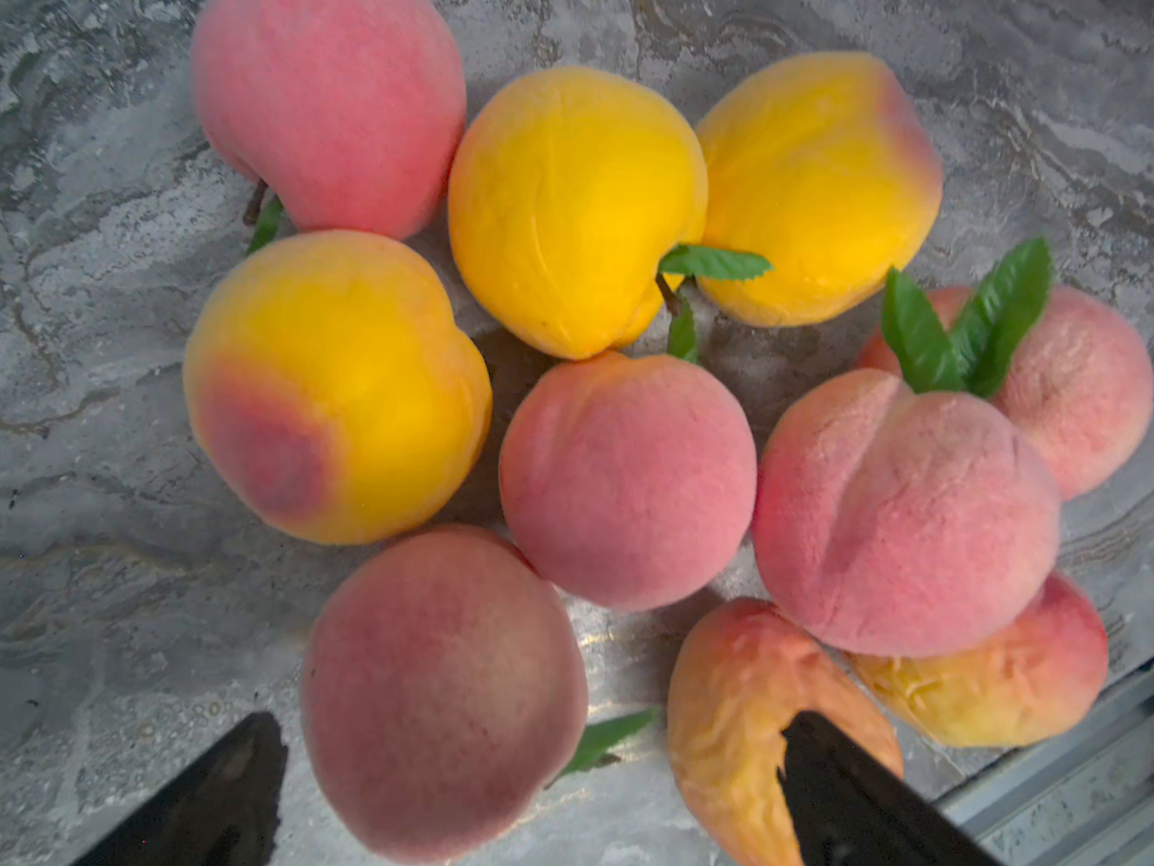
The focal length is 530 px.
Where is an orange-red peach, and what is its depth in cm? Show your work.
Position in the image: (440, 669)
Edges: (334, 593), (535, 794)
Size in the image = √((535 - 334)² + (794 - 593)²) = 284 px
Real size ≈ 6.6 cm
Distance = focal length · real size / size in the image = 530 · 6.6 / 284 = 12.3 cm
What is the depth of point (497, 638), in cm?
12.3
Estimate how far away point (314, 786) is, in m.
0.183
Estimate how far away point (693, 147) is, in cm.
15.0
